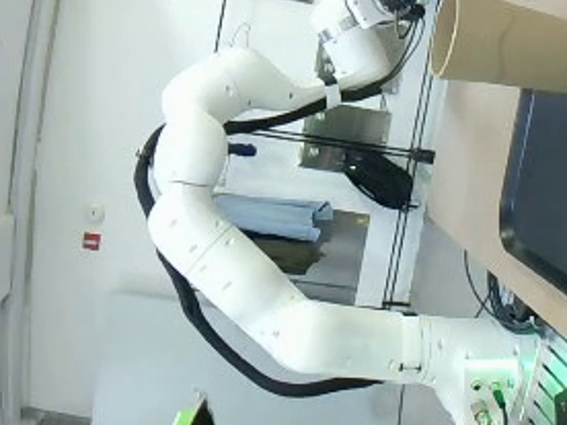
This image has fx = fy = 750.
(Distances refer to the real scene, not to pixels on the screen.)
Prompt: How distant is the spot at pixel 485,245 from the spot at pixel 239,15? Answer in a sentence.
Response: The actual distance between the spot at pixel 239,15 and the spot at pixel 485,245 is close to 11.9 feet.

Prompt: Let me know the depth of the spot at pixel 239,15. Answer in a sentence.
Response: The distance from the camera to the spot at pixel 239,15 is 14.2 feet.

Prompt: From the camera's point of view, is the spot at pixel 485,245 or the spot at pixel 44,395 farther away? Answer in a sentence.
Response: Of the spot at pixel 44,395 and the spot at pixel 485,245, the one sitting further away is the spot at pixel 44,395.

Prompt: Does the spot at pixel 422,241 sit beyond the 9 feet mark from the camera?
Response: Yes

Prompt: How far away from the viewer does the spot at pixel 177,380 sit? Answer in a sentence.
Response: From the look of it, the spot at pixel 177,380 is 15.0 feet from the camera.

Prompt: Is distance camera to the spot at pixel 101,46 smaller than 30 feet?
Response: Yes

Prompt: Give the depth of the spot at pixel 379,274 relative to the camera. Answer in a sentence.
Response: The spot at pixel 379,274 sits 15.2 feet from the camera.

